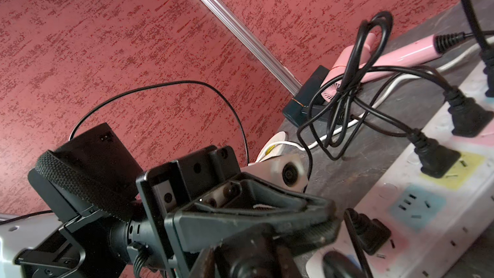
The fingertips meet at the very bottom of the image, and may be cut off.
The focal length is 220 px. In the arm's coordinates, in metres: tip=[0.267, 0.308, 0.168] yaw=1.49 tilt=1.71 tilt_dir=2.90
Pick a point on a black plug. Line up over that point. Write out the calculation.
Black plug: at (252, 273)
Where the gripper would land: below the picture
Gap right in the picture ≈ 0.009 m
Gap up in the picture ≈ -0.017 m (measured in the arm's xy plane; from this camera angle, the point appears above the landing spot)
Picture right, in the arm's axes = (cos(yaw), sin(yaw)) = (cos(1.49), sin(1.49)) = (0.081, 0.997)
Picture up, in the arm's axes = (-sin(yaw), cos(yaw)) = (-0.997, 0.081)
Move = gap right · picture right + gap up · picture up = 0.009 · (0.081, 0.997) + (-0.017) · (-0.997, 0.081) = (0.018, 0.008) m
New position = tip + move = (0.267, 0.308) + (0.018, 0.008) = (0.285, 0.316) m
Length of the move = √(0.018² + 0.008²) = 0.01970 m
Lined up to begin with (within 0.02 m)? 0.01970 < 0.02, so yes
